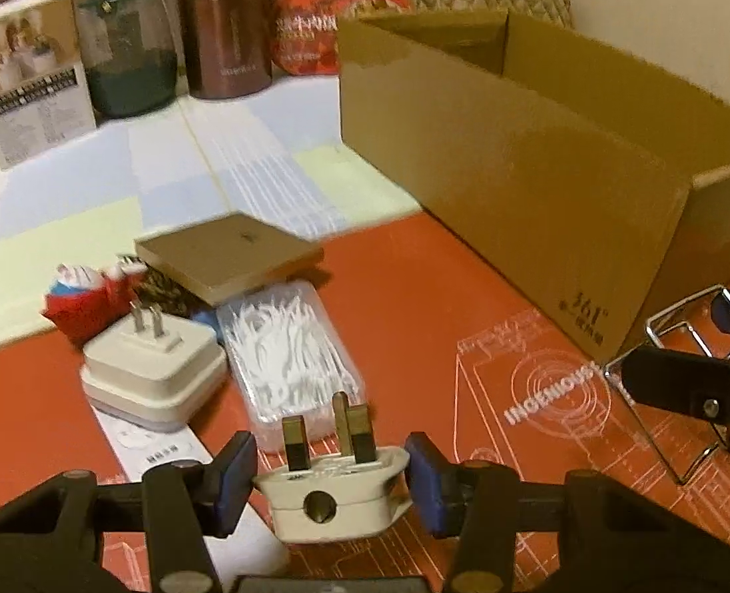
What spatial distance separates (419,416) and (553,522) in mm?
161

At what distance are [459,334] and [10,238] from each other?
0.381 metres

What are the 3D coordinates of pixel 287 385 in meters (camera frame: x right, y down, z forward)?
(-0.036, 0.041, 0.228)

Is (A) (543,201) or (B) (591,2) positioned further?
(B) (591,2)

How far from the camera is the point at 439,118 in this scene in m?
0.324

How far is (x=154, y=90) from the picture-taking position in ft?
1.752

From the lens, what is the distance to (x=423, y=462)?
0.119m

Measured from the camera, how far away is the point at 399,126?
0.374 metres

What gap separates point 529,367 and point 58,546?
25.8 cm

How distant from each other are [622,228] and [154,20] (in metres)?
0.549

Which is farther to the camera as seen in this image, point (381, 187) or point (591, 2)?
point (591, 2)

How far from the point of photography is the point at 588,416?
248 millimetres

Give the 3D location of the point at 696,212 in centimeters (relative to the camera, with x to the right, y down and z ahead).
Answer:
(15.9, -4.2, 19.7)

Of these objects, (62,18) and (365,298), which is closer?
(365,298)

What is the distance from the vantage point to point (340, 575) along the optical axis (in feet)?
0.596

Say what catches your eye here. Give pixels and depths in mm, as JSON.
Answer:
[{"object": "white plug", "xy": [330, 492], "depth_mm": 126}, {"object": "tabletop", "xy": [413, 298], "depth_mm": 314}]

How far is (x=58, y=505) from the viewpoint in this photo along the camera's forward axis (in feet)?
0.250

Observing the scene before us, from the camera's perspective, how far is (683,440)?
9.14 inches
